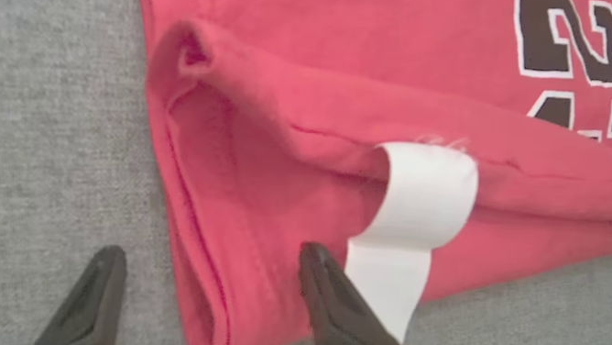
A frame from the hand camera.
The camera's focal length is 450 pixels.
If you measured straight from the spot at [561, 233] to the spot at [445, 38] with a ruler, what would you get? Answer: 2.9 inches or so.
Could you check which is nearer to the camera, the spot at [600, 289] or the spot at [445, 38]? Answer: the spot at [445, 38]
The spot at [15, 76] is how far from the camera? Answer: Roughly 3.5 inches.
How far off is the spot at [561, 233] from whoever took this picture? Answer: Approximately 6.4 inches.
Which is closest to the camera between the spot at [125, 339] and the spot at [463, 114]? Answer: That's the spot at [125, 339].
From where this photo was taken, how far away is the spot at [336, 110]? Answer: Roughly 4.4 inches.
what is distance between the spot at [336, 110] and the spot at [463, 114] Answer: 1.7 inches or so.
